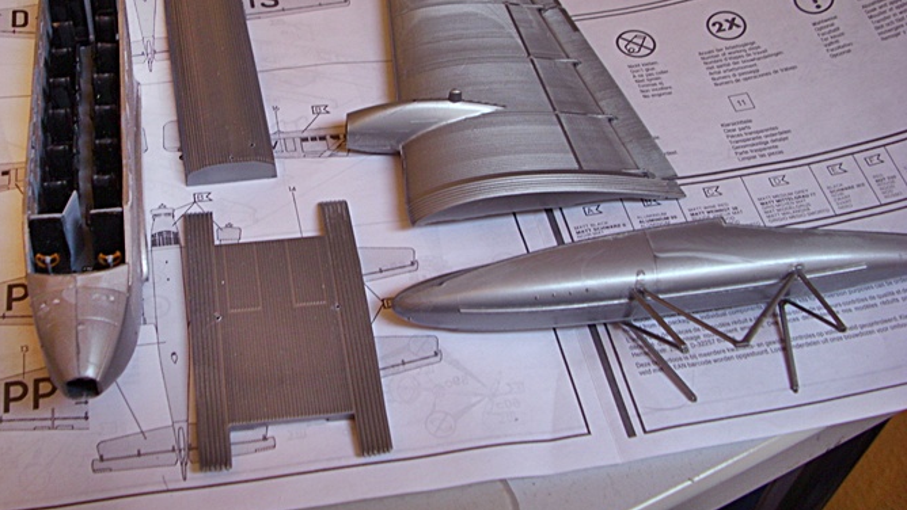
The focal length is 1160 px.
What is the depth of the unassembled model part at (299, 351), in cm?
30.2
